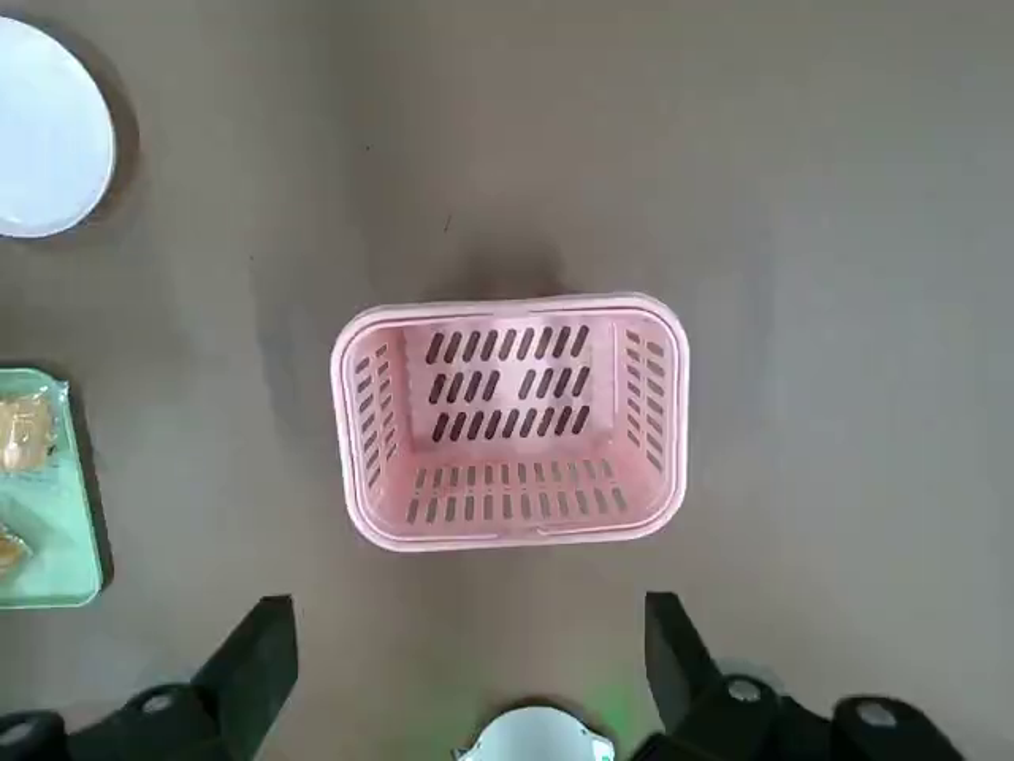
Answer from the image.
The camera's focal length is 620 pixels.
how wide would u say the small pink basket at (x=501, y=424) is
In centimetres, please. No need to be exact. 27cm.
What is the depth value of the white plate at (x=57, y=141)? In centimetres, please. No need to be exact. 56cm.
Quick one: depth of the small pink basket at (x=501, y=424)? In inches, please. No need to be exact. 25in.
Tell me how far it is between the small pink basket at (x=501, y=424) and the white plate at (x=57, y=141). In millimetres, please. 488mm.
